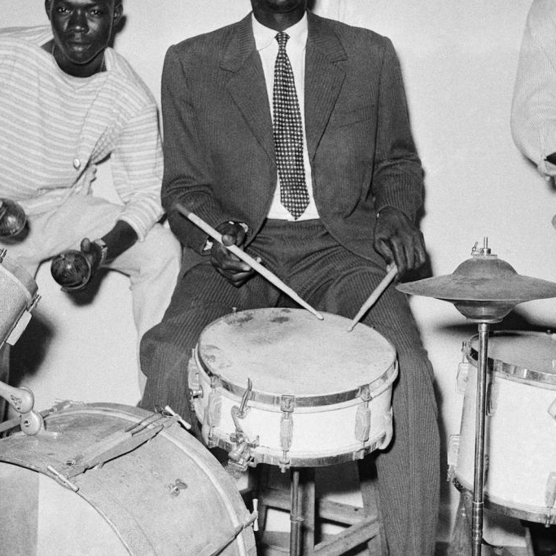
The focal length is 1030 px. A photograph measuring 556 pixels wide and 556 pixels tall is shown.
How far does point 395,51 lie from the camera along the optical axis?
371 centimetres

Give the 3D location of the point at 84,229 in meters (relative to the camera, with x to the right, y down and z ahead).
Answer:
(-0.72, -0.18, 3.89)

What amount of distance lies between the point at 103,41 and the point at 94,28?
0.20 ft

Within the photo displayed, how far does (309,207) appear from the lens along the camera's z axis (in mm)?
3477

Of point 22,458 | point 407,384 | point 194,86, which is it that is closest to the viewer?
point 22,458

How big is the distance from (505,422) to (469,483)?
0.69ft

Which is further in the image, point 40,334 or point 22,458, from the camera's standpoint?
point 40,334

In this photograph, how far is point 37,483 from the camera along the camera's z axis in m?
2.42

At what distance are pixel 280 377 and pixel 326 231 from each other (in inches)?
37.3

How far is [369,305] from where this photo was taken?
10.00 feet

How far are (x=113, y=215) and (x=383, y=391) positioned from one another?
62.5 inches

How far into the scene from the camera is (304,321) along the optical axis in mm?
2975

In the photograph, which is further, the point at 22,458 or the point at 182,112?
the point at 182,112

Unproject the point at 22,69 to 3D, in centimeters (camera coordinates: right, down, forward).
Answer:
(-94, -77, 382)

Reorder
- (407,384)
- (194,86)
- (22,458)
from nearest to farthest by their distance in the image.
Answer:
(22,458) < (407,384) < (194,86)

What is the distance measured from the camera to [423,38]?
12.7 feet

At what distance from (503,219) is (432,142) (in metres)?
0.41

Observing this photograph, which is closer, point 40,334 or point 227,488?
point 227,488

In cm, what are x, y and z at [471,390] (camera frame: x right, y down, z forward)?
(54, 31, 283)

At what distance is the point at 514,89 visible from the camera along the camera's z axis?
3791 millimetres

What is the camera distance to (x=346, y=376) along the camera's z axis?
103 inches

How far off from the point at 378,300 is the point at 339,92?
2.54 feet

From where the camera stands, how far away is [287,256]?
3.43m
